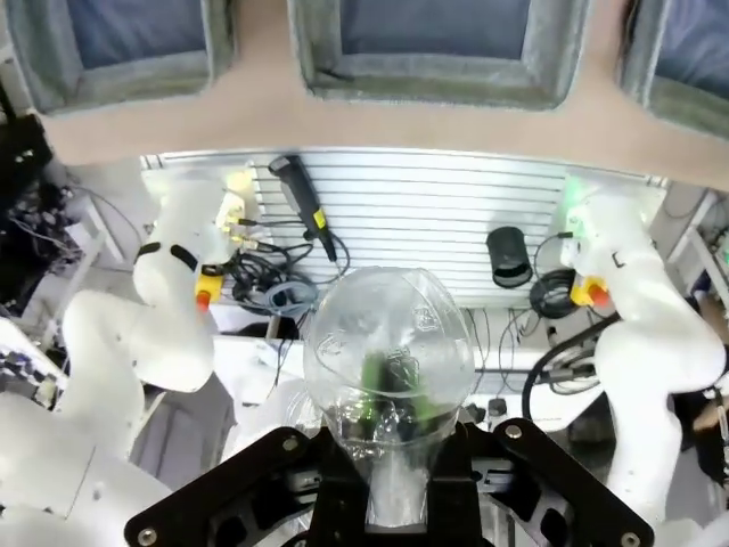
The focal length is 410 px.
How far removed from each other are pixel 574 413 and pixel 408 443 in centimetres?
142.6

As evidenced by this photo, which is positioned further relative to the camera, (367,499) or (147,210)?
(147,210)

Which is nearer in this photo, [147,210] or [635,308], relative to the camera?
[635,308]

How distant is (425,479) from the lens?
9.2cm

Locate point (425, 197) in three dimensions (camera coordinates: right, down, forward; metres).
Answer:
(0.106, -0.152, 0.762)

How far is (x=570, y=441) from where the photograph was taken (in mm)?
2487

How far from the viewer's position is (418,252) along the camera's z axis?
872mm

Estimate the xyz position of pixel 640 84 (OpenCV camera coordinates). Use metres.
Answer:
(0.297, -0.212, 0.347)

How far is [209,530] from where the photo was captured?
7.6cm

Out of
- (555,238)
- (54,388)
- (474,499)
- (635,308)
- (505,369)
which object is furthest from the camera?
(54,388)

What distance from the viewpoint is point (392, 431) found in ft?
0.327

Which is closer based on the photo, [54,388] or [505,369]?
[505,369]

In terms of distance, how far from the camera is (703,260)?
59.10 inches

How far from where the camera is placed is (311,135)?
0.513 metres

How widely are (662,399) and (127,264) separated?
2.564 metres

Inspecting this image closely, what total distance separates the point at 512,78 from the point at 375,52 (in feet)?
0.529

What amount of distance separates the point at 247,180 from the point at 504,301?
0.659 meters

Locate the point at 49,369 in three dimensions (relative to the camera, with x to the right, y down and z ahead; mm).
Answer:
(-1372, 391, 1363)

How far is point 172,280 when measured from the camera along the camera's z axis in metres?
0.597

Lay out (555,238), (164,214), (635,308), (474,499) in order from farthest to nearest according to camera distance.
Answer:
(555,238) > (164,214) > (635,308) > (474,499)

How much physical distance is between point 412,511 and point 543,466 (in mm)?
34

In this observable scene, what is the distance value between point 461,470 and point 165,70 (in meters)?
0.529

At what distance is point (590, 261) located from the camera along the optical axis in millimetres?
708
